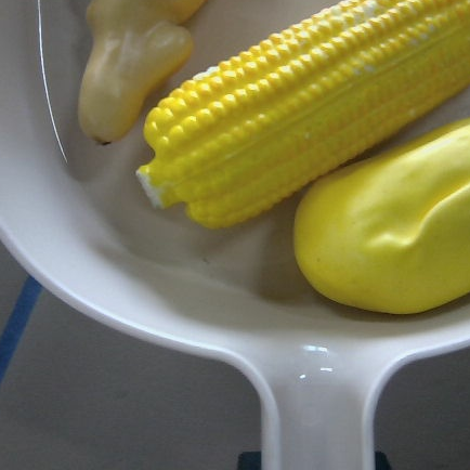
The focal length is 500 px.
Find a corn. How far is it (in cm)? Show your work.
Location: (288, 109)
Opposite edges: (332, 6), (397, 130)
Span in the image = √((397 - 332)² + (130 - 6)²) = 140 px
Physical span ≈ 4.6 cm
Depth = focal length × physical span / span in the image = 500 × 4.6 / 140 = 16.4 cm
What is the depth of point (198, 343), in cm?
15.2
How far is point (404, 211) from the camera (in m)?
0.151
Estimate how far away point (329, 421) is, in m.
0.136
